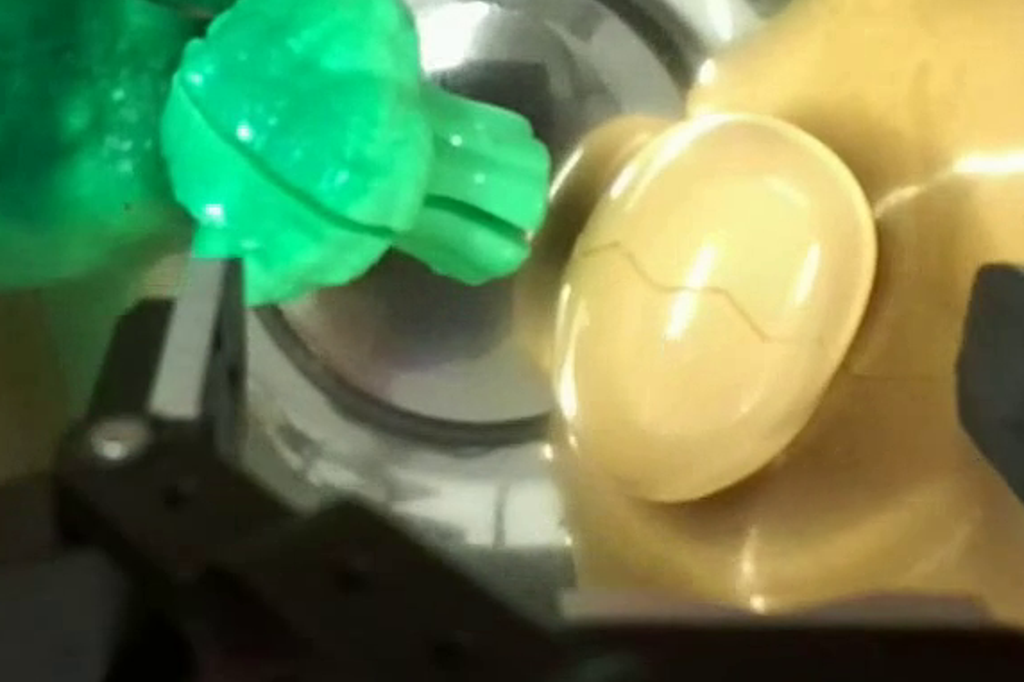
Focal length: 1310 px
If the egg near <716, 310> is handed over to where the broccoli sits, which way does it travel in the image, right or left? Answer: left
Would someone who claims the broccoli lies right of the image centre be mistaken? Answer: yes
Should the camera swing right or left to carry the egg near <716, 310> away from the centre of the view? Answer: left
